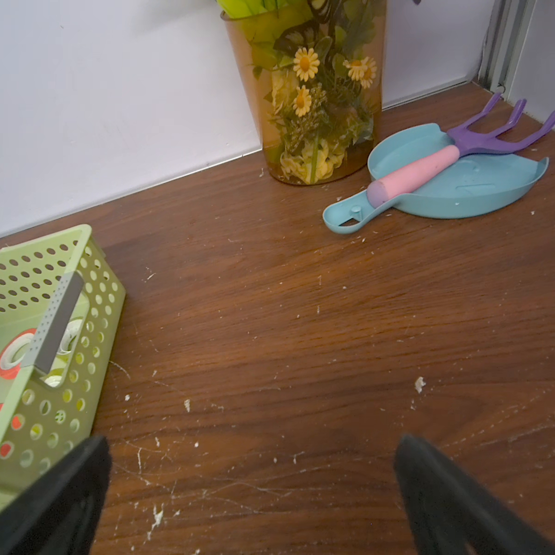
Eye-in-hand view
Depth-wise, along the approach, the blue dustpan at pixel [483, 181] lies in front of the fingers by 24.7 centimetres.
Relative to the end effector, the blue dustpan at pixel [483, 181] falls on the right.
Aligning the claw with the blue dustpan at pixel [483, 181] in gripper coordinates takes 22.5 centimetres to the right and 3.3 centimetres up.
